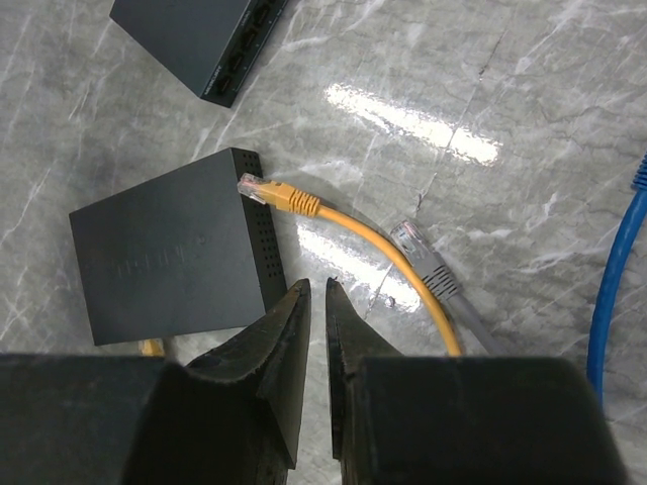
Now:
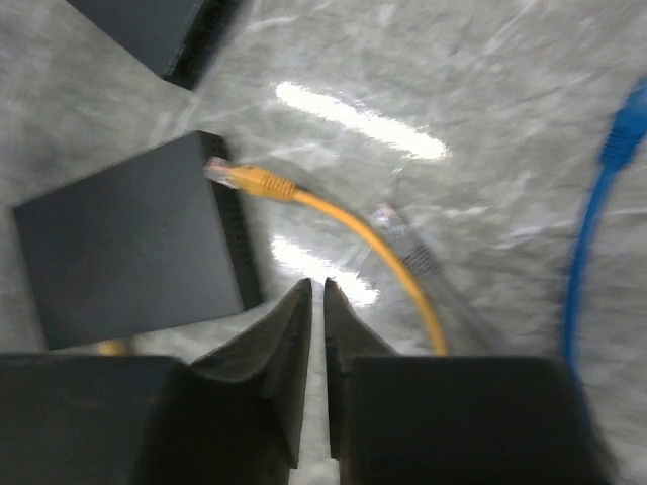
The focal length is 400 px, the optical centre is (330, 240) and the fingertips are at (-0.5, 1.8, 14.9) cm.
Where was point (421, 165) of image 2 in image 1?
[445, 184]
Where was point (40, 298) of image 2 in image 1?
[89, 298]
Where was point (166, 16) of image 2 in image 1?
[205, 40]
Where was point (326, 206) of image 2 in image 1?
[350, 223]
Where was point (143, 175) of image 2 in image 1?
[182, 187]
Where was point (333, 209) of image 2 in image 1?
[356, 226]
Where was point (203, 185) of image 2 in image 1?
[236, 199]
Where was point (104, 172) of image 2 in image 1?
[148, 183]
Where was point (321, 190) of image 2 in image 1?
[348, 206]
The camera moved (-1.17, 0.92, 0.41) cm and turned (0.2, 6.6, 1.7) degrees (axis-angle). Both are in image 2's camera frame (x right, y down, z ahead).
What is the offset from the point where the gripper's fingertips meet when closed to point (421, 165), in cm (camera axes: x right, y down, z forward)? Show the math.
Match in image 1: (445, 184)
Lens distortion: small
With the camera's turn undone = (445, 184) rotated by (-0.2, -6.6, -1.7) degrees = (395, 184)
Shift in x = 395 - 421 = -26 px
Pixels from centre = 395 - 330 = 65 px
Depth = (focal length * move right - pixels from centre * move ahead) / shift = (400 * (-1.17) - 65 * 0.41) / (-26) = (-468 - 26.65) / (-26) = -494.65 / (-26) = 19.0 cm
Right of the camera = (x - centre x) * depth / focal length = (421 - 330) * 19.0 / 400 = 4.3 cm
Down from the camera = (y - centre y) * depth / focal length = (165 - 240) * 19.0 / 400 = -3.6 cm
From the fingertips = (right, down, depth) - fingertips = (4.3, -3.6, 19.0) - (-0.5, 1.8, 14.9) = (4.8, -5.4, 4.1) cm
Between the fingers? no
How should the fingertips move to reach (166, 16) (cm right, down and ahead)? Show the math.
Match in image 1: (205, 40)
Lens distortion: small
With the camera's turn undone = (205, 40) rotated by (-0.2, -6.6, -1.7) degrees = (146, 37)
Shift in y = 37 - 16 = 21 px
Pixels from centre = 37 - 240 = -203 px
Depth = (focal length * move down - pixels from centre * move ahead) / shift = (400 * 0.92 - (-203) * 0.41) / 21 = (368 - (-83.23)) / 21 = 451.23 / 21 = 21.5 cm
Right of the camera ~ -9.0 cm
Down from the camera ~ -12.2 cm
From the fingertips = (right, down, depth) - fingertips = (-9.0, -12.2, 21.5) - (-0.5, 1.8, 14.9) = (-8.5, -14.0, 6.6) cm
Between the fingers? no
